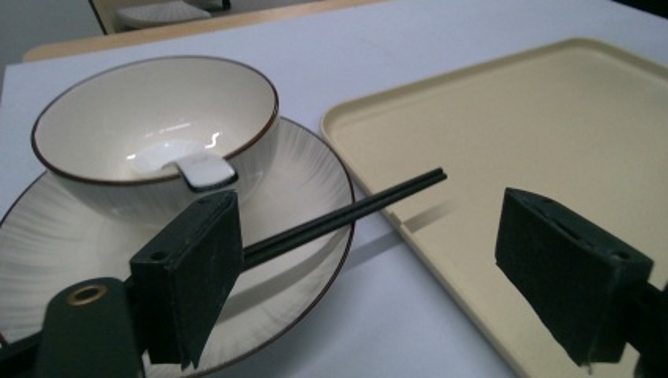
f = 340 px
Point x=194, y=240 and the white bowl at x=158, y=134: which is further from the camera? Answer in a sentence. Of the two, point x=194, y=240 and the white bowl at x=158, y=134, the farther is the white bowl at x=158, y=134.
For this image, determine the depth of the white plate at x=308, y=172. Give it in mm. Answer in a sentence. By my estimate, the white plate at x=308, y=172 is 229 millimeters from the camera.
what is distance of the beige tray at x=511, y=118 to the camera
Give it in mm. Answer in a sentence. The distance from the camera to the beige tray at x=511, y=118 is 302 millimeters.
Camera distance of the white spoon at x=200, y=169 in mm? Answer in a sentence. Looking through the camera, the white spoon at x=200, y=169 is about 124 millimeters away.
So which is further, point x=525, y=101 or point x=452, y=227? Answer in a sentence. Ranking point x=525, y=101 and point x=452, y=227 by depth, the farther comes out as point x=525, y=101.
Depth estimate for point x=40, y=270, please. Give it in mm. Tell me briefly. From the lens, point x=40, y=270 is about 172 millimeters away.
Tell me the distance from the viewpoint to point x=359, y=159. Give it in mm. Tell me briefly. Point x=359, y=159 lies at roughly 257 millimeters from the camera.
